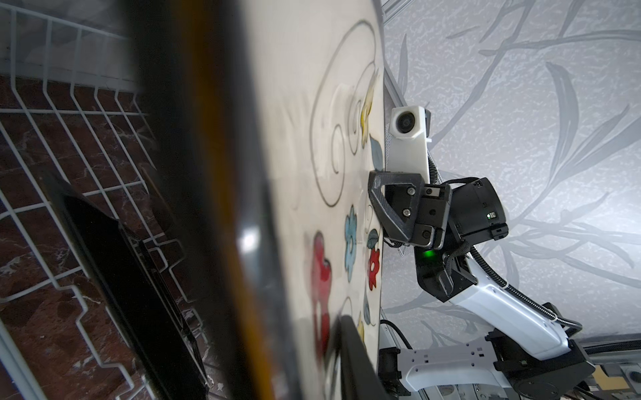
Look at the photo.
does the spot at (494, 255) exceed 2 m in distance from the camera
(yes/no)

No

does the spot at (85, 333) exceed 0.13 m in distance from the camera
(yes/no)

Yes

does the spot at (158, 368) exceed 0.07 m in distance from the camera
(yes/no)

Yes

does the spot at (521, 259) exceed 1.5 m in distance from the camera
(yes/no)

No

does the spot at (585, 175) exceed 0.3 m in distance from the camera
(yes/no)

Yes

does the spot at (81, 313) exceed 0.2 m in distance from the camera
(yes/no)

Yes

